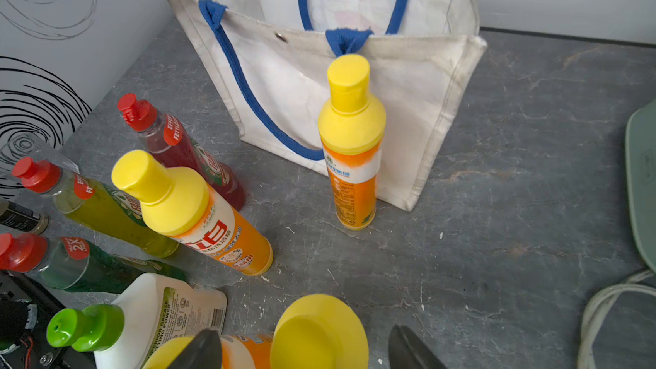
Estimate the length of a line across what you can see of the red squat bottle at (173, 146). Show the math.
True size ≈ 20.2 cm
Endpoints: (122, 98), (240, 208)
Size in pixels = √((240 − 122)² + (208 − 98)²) = 161 px
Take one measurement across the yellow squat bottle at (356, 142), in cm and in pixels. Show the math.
True size ≈ 4.6 cm
Endpoints: (321, 138), (380, 145)
Size in pixels = √((380 − 321)² + (145 − 138)²) = 59 px
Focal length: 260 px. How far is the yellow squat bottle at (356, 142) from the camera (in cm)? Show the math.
Distance from the camera = focal length × true size ÷ size in pixels = 260 × 4.6 ÷ 59 = 20.3 cm
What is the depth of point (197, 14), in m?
0.28
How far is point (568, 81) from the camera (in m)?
0.40
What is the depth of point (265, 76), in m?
0.31
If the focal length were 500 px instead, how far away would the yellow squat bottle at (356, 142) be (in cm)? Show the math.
Distance from the camera = focal length × true size ÷ size in pixels = 500 × 4.6 ÷ 59 = 39.0 cm
